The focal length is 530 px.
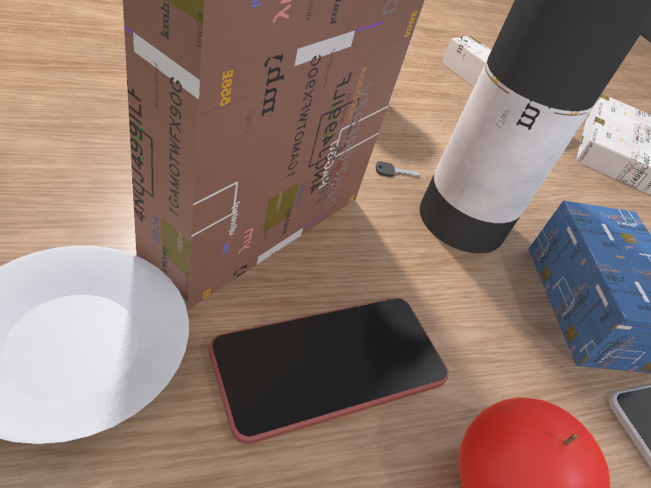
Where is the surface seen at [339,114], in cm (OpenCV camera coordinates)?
(1.0, -9.2, 37.5)

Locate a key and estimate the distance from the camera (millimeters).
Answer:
(392, 170), 544 millimeters

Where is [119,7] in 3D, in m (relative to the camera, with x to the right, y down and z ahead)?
(-0.261, -0.300, 0.664)

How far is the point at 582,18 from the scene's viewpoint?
33.5cm

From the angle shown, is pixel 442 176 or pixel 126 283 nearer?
pixel 126 283

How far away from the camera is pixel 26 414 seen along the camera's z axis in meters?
0.295

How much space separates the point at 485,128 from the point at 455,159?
0.044m

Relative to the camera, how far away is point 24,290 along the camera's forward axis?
34.8cm

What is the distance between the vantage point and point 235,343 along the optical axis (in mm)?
358

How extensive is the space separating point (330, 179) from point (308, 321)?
0.395 feet

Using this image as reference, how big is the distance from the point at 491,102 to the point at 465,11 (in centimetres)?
61.8

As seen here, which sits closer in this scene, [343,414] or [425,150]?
[343,414]

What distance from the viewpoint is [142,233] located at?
1.205ft

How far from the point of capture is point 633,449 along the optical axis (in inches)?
14.95

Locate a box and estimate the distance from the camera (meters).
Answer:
(608, 287), 0.396 meters

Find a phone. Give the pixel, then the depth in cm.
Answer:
(322, 367), 36.1 cm

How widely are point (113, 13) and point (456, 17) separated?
555 mm

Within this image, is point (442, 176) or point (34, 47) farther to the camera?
point (34, 47)

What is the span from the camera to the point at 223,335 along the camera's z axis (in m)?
0.361

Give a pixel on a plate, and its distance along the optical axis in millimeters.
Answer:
(73, 343), 338 millimeters

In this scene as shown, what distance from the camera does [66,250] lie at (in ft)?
1.204
